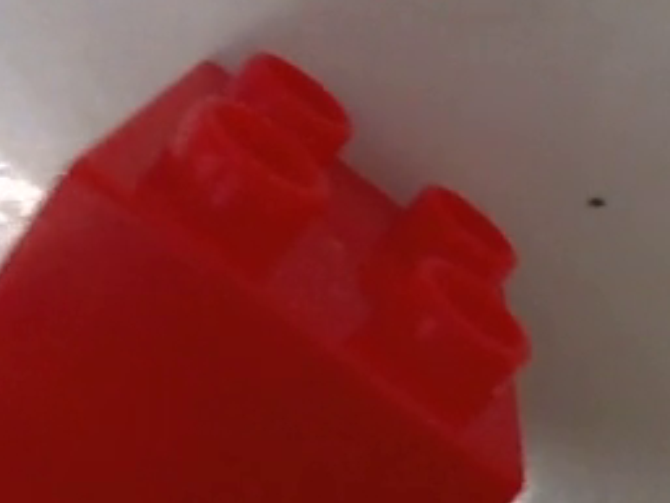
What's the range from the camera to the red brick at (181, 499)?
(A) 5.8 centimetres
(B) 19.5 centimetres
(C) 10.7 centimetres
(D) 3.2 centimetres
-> (A) 5.8 centimetres
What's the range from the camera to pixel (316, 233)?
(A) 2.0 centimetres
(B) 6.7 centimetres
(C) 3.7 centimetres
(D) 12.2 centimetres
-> (B) 6.7 centimetres
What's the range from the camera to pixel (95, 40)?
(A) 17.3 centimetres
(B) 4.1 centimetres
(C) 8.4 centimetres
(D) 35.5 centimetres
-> (C) 8.4 centimetres
